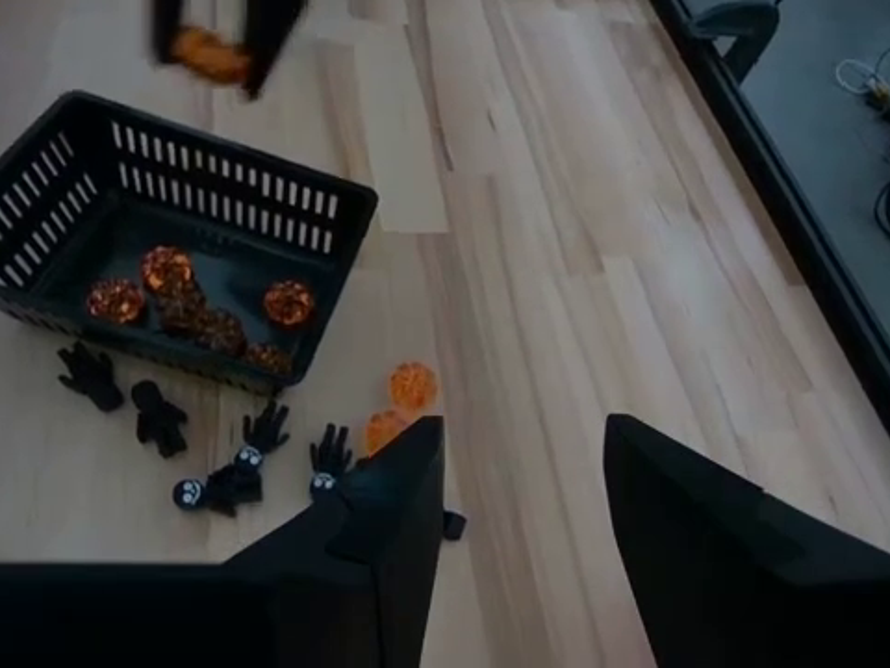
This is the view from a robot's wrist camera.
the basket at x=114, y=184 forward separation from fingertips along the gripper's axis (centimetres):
22.1
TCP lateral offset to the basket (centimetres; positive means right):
-19.3
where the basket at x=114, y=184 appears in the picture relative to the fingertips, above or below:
above
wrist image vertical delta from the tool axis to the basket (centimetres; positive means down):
-2.1
